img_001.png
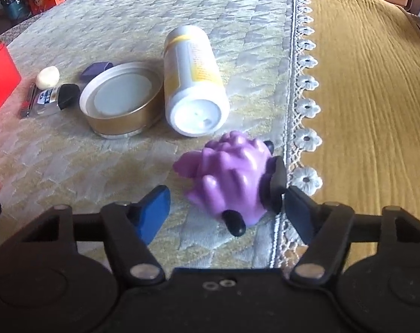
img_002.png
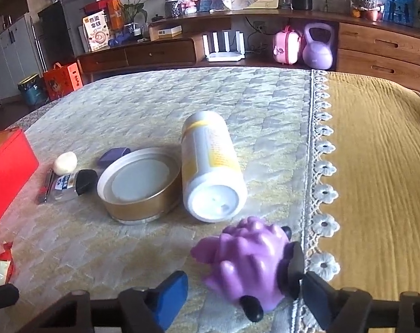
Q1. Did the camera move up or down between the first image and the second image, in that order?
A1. up

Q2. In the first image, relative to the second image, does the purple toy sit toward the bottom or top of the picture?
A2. top

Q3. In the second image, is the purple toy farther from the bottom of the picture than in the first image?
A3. no

